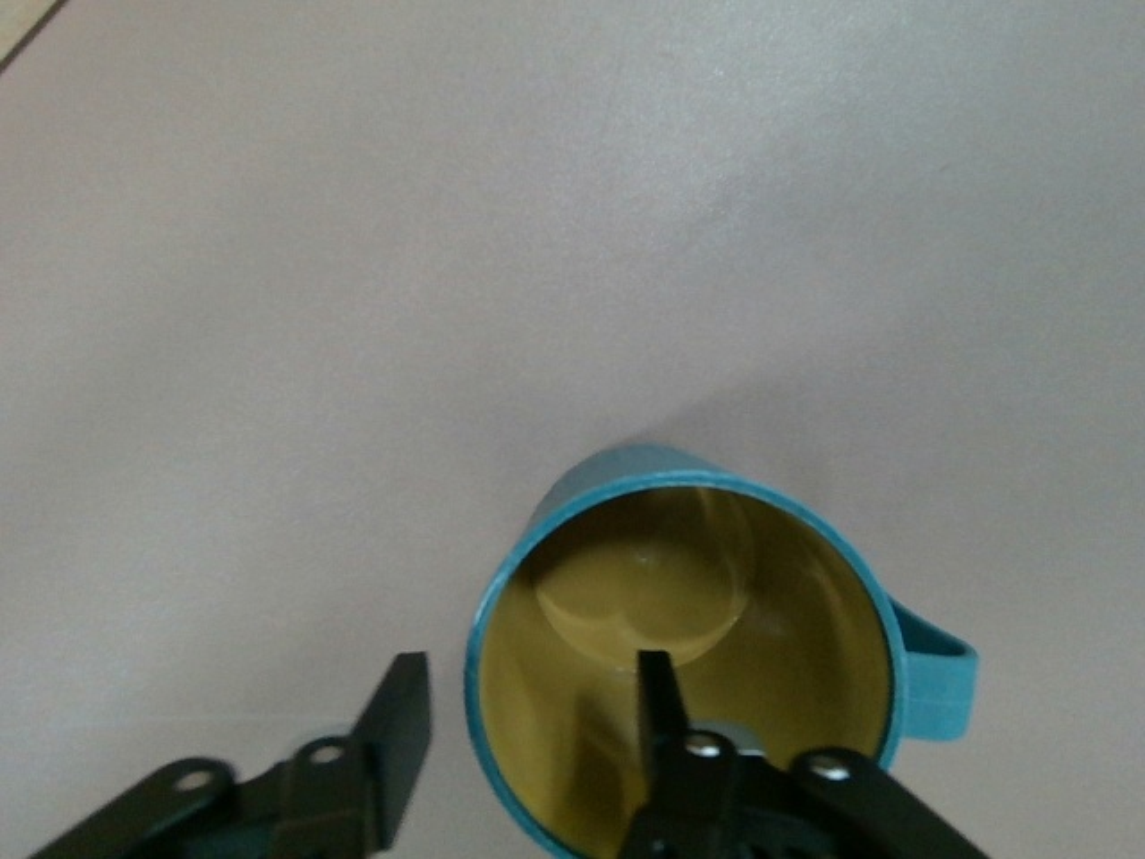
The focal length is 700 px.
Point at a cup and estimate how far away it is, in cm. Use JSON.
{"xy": [653, 550], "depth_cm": 21.4}
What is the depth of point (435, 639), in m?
0.231
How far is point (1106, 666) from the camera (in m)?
0.223
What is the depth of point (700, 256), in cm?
21.9
